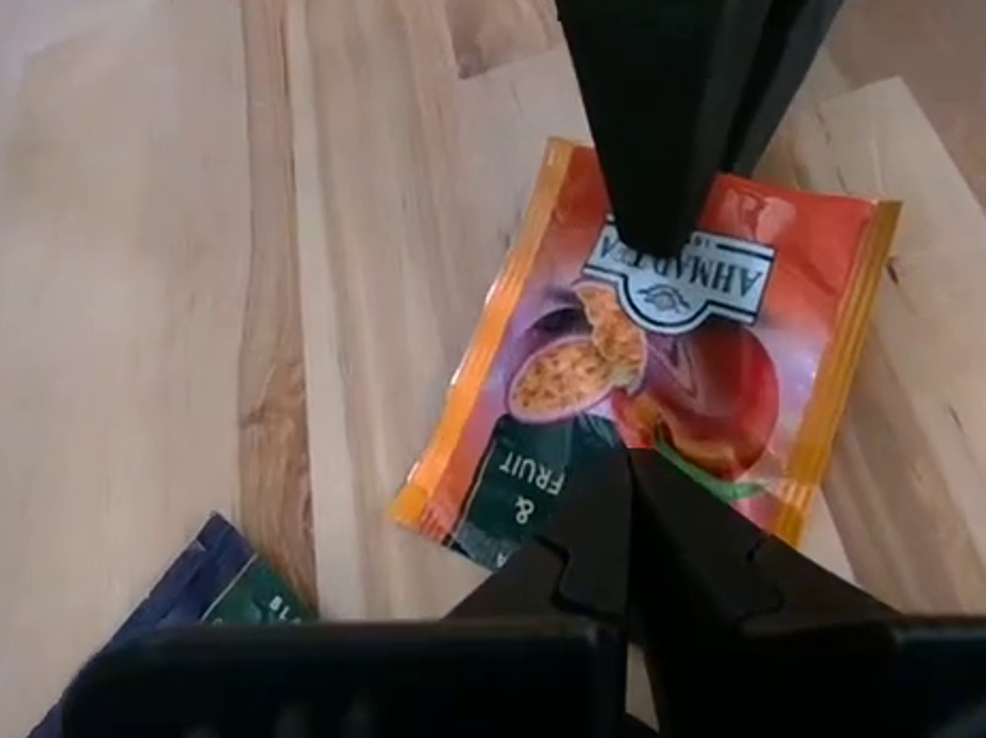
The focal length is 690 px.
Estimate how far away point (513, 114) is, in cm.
15.8
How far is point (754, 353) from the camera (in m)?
0.116
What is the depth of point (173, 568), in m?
0.126
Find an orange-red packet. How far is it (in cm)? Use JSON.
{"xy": [681, 355], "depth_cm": 11.8}
